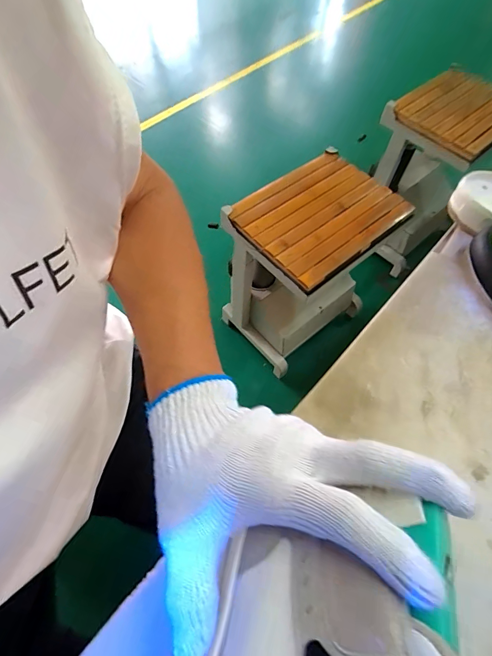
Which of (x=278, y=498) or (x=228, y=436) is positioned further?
(x=228, y=436)

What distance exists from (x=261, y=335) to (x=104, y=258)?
84.1 centimetres

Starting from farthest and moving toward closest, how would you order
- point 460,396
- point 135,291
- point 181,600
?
point 460,396
point 135,291
point 181,600

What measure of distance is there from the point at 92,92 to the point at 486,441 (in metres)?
0.41

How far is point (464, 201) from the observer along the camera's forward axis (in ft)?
1.48

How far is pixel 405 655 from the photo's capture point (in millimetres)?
156

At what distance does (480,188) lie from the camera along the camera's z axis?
1.564 feet

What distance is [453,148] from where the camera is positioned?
3.356ft

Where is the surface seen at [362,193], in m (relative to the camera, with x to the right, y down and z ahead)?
(0.287, -0.331, 0.900)

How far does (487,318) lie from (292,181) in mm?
648

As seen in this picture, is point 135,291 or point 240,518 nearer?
point 240,518

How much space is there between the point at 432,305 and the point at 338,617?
0.34 meters

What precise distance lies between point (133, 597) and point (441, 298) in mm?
416

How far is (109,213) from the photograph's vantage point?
27.8cm

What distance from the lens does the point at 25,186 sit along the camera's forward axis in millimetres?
203

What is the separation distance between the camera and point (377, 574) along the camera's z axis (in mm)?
171

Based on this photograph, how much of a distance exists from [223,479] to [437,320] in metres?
0.31

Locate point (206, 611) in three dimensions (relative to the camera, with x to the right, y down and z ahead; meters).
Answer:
(-0.022, 0.154, 0.199)

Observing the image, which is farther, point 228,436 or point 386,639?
point 228,436

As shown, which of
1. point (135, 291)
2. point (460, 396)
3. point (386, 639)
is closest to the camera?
point (386, 639)

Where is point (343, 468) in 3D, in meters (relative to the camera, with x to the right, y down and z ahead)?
(0.056, 0.080, 0.207)

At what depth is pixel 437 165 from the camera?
4.301 feet

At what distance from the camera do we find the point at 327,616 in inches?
6.85
